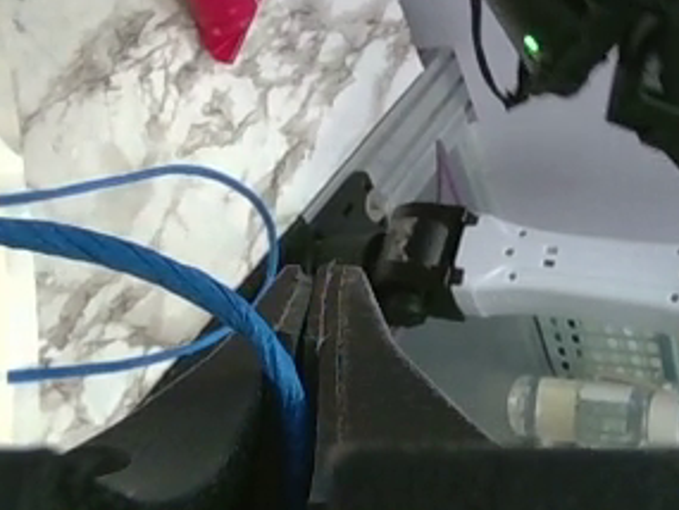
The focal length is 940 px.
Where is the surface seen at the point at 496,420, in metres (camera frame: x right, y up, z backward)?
(0.177, -0.184, -1.064)

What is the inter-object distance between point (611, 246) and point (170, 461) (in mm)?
608

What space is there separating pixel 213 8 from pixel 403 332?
387 mm

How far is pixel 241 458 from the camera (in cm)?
7.7

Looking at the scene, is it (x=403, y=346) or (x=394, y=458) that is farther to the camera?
(x=403, y=346)

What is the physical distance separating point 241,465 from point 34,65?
20.69 inches

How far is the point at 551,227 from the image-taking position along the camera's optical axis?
3.427ft

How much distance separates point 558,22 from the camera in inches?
15.21

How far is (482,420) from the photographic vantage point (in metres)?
1.04

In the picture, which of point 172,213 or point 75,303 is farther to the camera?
point 172,213

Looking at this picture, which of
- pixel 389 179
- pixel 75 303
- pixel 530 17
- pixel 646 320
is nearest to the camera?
pixel 530 17

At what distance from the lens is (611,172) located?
963 millimetres

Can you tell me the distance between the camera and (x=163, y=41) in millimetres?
636

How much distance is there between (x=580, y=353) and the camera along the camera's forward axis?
1.12m

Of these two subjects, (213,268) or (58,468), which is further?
(213,268)

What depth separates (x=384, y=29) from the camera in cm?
86.3

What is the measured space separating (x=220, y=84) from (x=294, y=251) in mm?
150

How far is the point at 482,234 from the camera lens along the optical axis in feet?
2.24

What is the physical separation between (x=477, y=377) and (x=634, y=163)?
0.930 feet

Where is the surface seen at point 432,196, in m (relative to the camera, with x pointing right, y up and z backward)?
(0.093, 0.060, -0.938)

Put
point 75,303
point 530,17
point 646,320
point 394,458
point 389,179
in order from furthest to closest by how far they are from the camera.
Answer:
point 389,179, point 646,320, point 75,303, point 530,17, point 394,458

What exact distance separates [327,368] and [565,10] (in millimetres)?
320

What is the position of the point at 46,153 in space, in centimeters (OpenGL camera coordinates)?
(-17.6, 6.1, -56.2)
